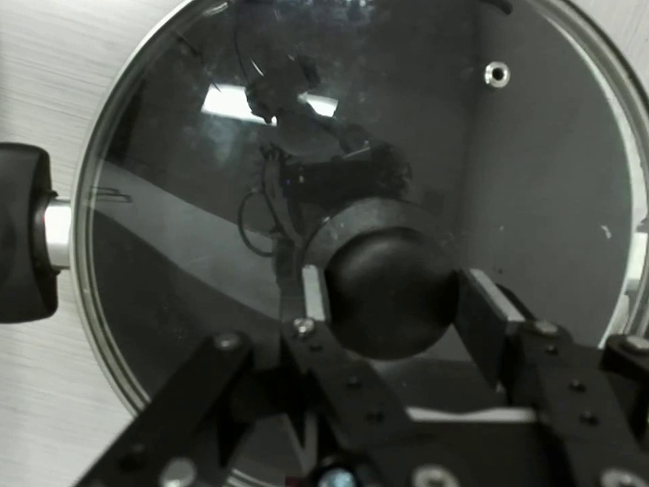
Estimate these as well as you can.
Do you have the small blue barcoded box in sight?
No.
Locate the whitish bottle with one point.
Not in frame.
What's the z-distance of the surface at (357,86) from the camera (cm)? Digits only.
18.7
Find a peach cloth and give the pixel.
Peach cloth not visible.
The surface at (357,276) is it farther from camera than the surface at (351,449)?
Yes.
